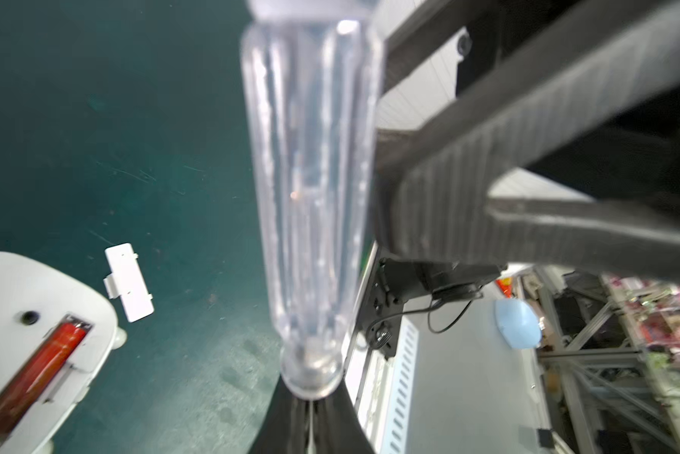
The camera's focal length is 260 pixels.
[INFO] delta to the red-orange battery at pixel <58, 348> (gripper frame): Left 0.14 m; down 0.03 m; forward 0.03 m.
